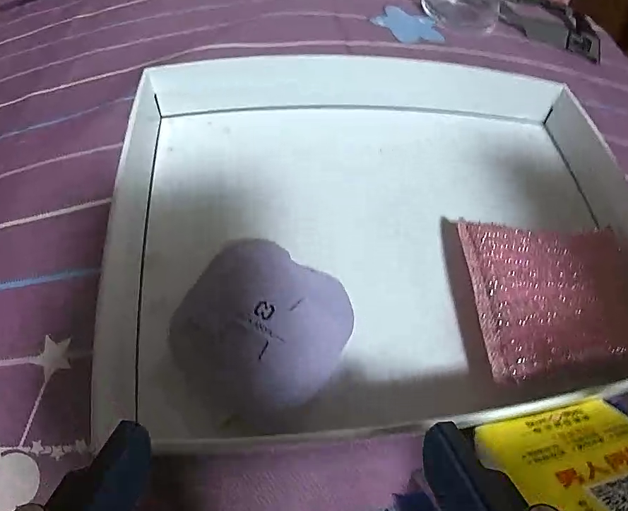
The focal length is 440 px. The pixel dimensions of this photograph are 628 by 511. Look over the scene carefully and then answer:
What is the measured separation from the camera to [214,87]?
9.17 inches

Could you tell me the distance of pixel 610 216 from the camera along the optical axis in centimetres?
21.7

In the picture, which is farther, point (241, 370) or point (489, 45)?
point (489, 45)

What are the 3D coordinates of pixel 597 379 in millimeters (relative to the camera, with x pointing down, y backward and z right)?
(54, -167, 136)

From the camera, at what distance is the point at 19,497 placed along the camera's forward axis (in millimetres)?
134

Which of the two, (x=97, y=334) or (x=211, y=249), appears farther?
(x=211, y=249)

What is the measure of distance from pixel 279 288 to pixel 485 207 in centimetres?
13.0

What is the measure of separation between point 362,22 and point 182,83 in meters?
0.18

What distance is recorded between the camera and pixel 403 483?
15.4cm

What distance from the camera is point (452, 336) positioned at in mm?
187

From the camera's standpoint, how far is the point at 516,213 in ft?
0.75

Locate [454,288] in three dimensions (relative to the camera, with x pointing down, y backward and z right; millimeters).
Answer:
(15, -199, 67)

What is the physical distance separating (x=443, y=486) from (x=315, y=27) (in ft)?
1.08

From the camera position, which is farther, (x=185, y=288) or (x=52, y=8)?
(x=52, y=8)

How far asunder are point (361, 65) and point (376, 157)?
0.06 m

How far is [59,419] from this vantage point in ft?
0.51

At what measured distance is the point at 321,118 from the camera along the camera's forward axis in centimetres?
25.1

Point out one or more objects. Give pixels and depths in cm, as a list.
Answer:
- yellow tissue pack (621,481): 9.9 cm
- white shallow box (128,232): 17.7 cm
- lilac soft puff (262,324): 16.0 cm
- pink glittery sponge (550,297): 17.4 cm
